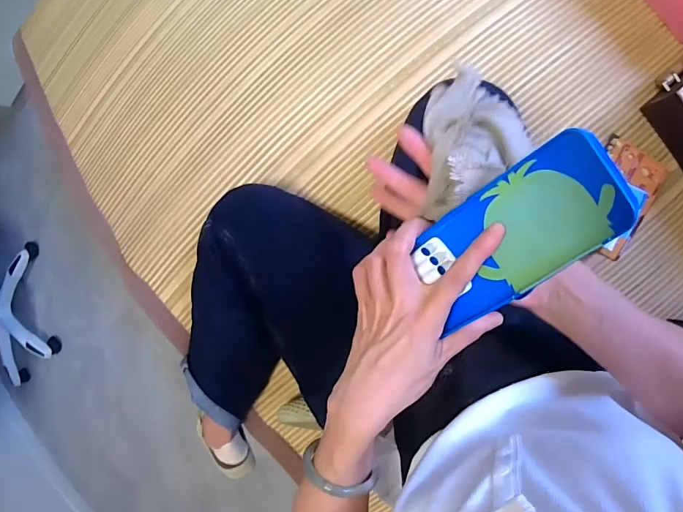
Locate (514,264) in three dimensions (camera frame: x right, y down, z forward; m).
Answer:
(0.120, 0.006, 0.297)

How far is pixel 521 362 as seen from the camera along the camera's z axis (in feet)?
1.26

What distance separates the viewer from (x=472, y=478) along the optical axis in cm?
27.9

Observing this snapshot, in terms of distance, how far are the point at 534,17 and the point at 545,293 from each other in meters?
0.42

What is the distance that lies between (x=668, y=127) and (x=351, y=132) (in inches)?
17.45

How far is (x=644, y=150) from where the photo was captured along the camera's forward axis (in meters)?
0.51

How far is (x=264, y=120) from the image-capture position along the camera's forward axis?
63.9 cm

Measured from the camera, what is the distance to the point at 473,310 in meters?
0.33

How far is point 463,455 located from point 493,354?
0.371 ft

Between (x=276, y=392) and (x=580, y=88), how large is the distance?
64.5cm

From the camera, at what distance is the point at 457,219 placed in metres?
0.32

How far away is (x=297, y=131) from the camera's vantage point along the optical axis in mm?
629

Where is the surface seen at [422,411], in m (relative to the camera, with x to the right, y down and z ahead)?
(0.074, 0.152, 0.416)

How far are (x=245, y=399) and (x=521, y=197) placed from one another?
1.775 ft

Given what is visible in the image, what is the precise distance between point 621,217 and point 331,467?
0.28 metres

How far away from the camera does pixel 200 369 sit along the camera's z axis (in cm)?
64.6

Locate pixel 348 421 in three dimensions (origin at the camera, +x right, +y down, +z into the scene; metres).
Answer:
(0.001, 0.125, 0.328)

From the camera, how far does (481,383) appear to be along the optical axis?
384 millimetres
